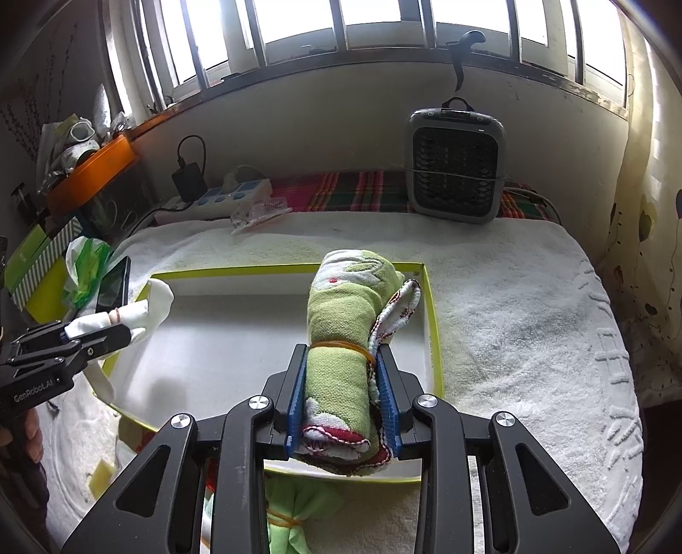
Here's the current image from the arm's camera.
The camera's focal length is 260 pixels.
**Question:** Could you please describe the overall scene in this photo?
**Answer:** A black gripper holds a rolled green and white patterned cloth, fastened with a band, above a shallow white tray with a yellow-green rim. The tray rests on a surface covered with a white fabric, and another gripper holding a white cloth is at the left. Behind them are a barred window, a grey device, a power strip and some assorted items.

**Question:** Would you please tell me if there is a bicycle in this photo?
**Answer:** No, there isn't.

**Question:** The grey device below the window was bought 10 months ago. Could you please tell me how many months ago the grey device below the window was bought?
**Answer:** It was bought 10 months ago.

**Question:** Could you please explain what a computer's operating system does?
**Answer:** It manages the computer's hardware and lets other programs run on it.

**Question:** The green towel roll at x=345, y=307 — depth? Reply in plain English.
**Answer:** From the look of it, the green towel roll at x=345, y=307 is 115mm from the camera.

